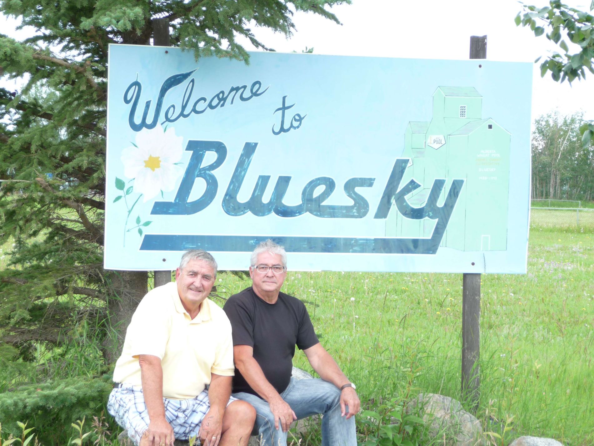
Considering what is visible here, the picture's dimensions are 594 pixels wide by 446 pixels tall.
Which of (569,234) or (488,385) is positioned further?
(569,234)

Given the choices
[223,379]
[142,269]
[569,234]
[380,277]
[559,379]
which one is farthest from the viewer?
[569,234]

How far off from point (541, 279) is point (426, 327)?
4.28 m

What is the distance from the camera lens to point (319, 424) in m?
3.76

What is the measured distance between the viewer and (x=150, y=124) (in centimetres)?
367

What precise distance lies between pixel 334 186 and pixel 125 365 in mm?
1829

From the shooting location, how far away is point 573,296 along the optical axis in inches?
322

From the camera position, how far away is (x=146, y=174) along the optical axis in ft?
12.0

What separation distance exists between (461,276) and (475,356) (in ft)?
21.8

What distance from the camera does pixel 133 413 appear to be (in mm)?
2797

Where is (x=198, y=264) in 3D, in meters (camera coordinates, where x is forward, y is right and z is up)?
(2.99, -0.55, -0.23)

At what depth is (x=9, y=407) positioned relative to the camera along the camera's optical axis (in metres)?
2.94

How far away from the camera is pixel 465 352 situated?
4078mm

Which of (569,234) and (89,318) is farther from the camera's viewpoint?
(569,234)

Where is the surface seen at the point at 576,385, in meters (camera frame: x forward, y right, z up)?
(4.52, 2.34, -1.36)

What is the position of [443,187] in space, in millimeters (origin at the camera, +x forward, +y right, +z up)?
(3971, 1082, 261)

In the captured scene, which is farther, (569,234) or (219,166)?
(569,234)

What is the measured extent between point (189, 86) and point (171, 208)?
848 mm

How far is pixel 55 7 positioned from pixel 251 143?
1.66 meters

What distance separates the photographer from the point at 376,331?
6.03 metres

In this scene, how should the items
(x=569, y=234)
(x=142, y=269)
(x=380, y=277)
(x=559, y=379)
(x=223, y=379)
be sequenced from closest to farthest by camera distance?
1. (x=223, y=379)
2. (x=142, y=269)
3. (x=559, y=379)
4. (x=380, y=277)
5. (x=569, y=234)

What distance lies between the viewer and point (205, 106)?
3.73 meters

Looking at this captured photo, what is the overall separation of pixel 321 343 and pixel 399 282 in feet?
12.4
